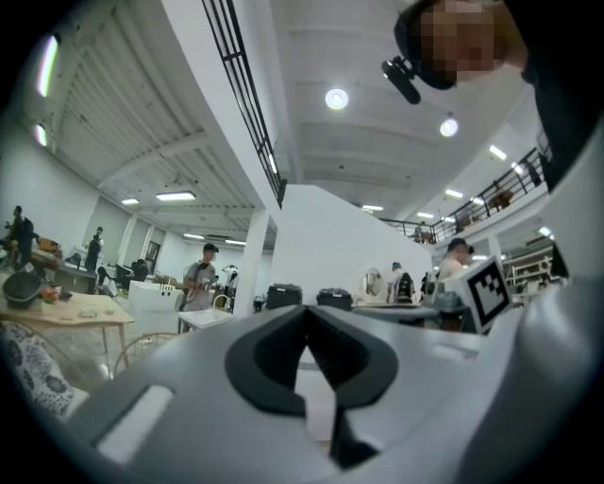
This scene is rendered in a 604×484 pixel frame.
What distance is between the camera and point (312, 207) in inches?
140.30

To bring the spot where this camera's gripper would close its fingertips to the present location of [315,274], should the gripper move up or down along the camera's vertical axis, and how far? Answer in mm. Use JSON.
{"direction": "down", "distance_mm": 780}

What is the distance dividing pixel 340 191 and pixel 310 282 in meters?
5.676

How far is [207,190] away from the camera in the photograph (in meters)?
2.494

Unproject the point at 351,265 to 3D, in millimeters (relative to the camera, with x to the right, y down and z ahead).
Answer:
(1086, 655, 3067)

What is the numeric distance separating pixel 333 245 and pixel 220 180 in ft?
8.740

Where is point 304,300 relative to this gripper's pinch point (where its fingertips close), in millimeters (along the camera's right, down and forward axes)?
(15, 1284, 2699)

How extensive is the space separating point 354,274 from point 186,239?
6608 millimetres

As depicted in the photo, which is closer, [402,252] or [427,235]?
[402,252]

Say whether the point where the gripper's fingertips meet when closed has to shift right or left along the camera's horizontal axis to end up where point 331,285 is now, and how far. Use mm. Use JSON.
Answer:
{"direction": "right", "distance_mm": 602}

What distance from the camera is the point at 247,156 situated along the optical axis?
64.39 inches

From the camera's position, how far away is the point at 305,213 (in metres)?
3.510

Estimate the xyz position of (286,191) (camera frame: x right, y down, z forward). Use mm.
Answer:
(-461, -1224, 3775)

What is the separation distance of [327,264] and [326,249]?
0.346 m

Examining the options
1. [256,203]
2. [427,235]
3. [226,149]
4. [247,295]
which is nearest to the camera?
[226,149]

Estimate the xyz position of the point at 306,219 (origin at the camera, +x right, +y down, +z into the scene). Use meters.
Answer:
(0.073, -0.400, 3.447)

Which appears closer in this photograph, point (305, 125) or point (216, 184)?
point (216, 184)

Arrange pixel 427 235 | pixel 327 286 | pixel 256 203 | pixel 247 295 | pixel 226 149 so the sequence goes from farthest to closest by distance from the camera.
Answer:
pixel 427 235
pixel 327 286
pixel 256 203
pixel 247 295
pixel 226 149

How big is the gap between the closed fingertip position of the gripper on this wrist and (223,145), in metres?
1.752

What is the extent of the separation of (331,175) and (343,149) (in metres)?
1.464

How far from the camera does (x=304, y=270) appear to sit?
302.7 centimetres

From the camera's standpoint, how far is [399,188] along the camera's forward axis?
19.993ft

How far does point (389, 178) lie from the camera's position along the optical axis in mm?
5707

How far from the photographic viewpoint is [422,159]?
4327 mm

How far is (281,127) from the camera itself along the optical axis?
11.344ft

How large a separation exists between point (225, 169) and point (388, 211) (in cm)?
880.3

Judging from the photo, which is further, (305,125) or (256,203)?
(305,125)
